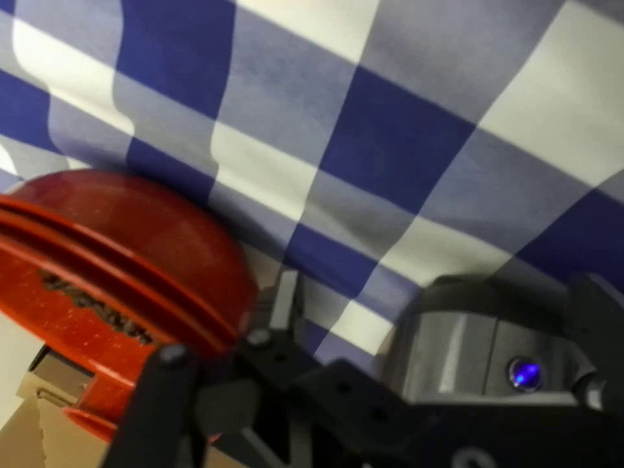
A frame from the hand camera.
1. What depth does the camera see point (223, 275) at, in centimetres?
22.2 cm.
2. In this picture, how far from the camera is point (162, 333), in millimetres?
The depth is 183 mm.
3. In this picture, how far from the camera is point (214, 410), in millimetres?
112 mm, roughly.
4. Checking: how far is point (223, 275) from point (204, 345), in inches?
Close to 1.5 in.
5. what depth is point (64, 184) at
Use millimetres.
Roughly 211 mm from the viewpoint.
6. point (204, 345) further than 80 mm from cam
Yes.
